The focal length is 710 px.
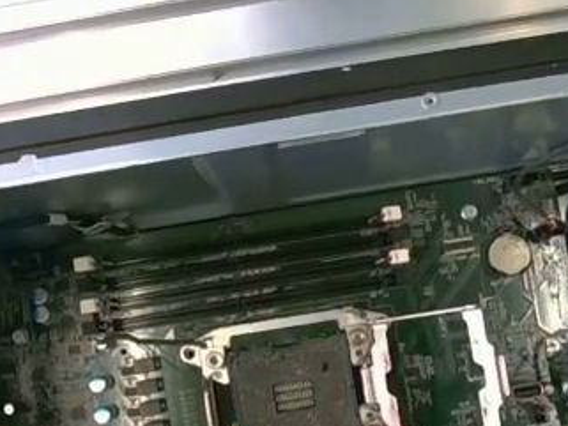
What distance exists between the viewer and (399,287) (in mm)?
338

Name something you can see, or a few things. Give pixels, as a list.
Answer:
- cpu cover (491, 384)

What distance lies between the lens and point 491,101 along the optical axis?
201 mm

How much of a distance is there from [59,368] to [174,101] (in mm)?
191

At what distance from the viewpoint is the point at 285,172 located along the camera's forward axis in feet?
0.931

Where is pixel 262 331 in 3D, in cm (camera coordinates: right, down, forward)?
(-1.0, 5.8, 33.7)

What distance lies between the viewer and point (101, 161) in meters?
0.202

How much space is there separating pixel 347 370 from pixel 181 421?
84 millimetres

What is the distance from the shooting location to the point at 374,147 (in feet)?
0.876

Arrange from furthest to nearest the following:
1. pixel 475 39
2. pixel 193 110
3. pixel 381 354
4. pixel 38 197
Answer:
pixel 475 39
pixel 381 354
pixel 38 197
pixel 193 110

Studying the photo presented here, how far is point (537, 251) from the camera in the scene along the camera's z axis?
1.112 ft

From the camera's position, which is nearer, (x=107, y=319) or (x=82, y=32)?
(x=107, y=319)

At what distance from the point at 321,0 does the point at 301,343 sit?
183 mm

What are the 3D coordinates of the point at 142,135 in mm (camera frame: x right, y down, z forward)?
(-40, -22, 202)

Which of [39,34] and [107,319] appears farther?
[39,34]

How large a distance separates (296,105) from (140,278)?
0.171 meters

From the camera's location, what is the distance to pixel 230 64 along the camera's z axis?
381 mm

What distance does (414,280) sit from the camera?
1.111 feet
